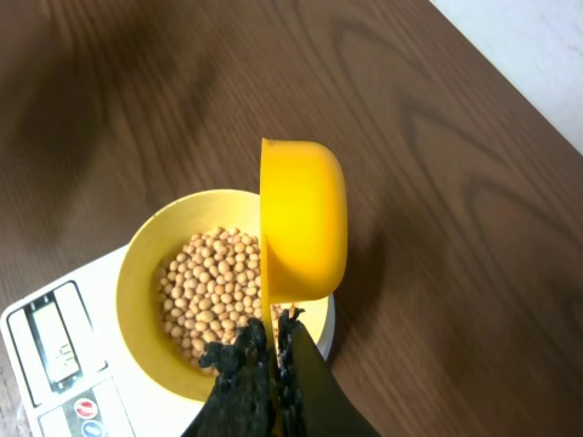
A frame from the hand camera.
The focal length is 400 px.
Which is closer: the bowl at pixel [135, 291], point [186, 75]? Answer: The bowl at pixel [135, 291] is in front.
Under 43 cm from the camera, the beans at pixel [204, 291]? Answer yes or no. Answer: yes
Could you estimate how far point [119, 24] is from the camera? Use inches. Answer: Roughly 14.8 in.
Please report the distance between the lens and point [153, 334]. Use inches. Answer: The depth is 9.0 in.
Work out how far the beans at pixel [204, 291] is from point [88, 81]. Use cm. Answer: Roughly 24.4 cm.
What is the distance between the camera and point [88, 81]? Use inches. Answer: Estimated at 13.8 in.
